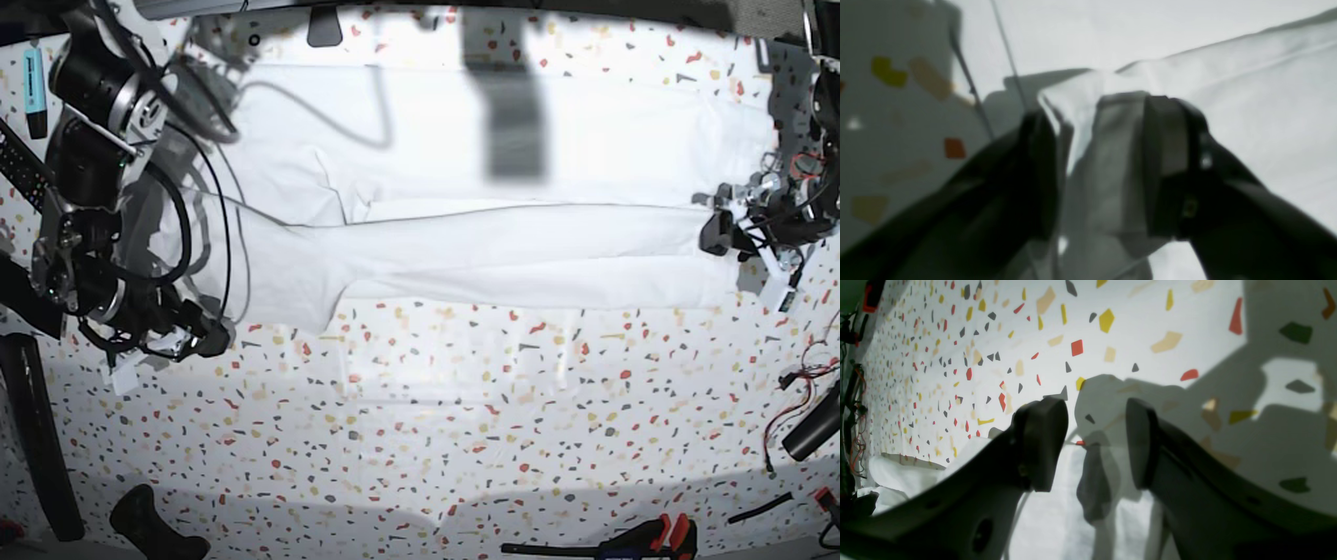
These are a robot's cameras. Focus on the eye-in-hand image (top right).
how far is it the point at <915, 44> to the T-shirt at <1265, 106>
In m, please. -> ~0.143 metres
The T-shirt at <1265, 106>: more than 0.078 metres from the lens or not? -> yes
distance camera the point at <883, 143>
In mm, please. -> ~125 millimetres
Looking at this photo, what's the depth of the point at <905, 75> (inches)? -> ~4.9 inches
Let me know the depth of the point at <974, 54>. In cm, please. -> ~12.8 centimetres
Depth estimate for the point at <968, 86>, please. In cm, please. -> ~12.8 centimetres
